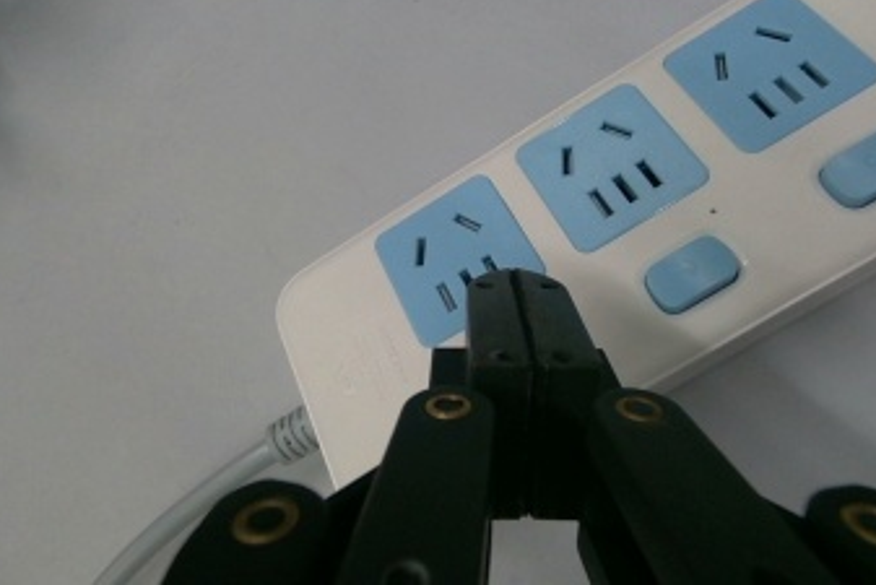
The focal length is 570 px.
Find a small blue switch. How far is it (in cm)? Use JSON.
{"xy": [697, 269], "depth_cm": 11.8}
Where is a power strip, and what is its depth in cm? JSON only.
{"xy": [786, 149], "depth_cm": 12.1}
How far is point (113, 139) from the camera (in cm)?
24.1
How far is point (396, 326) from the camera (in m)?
0.14
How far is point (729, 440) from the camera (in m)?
0.13
